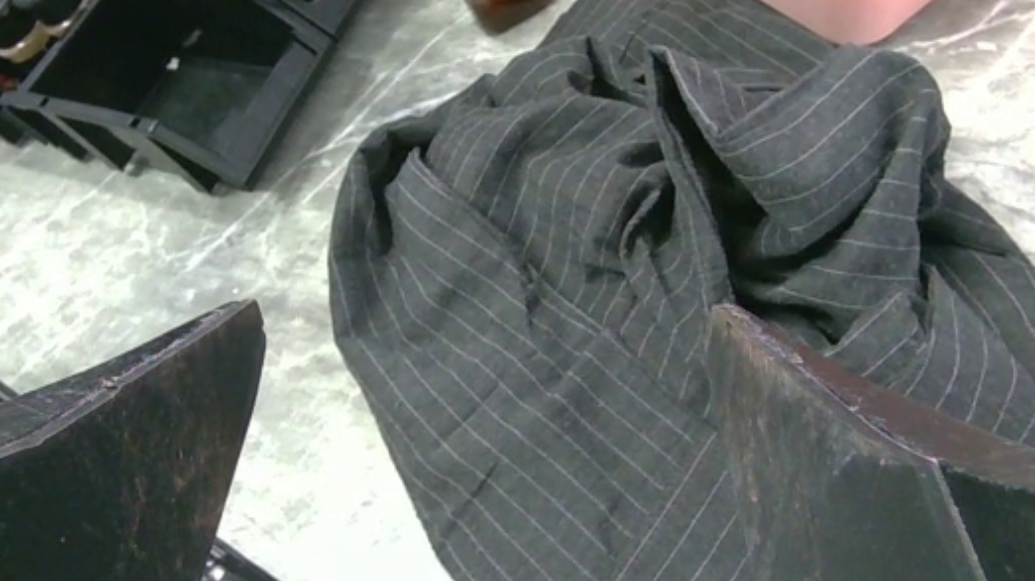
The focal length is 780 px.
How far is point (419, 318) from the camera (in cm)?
38.0
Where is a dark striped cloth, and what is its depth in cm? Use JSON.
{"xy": [542, 236], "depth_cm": 38.5}
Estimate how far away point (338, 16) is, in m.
0.528
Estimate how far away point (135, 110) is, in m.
0.593
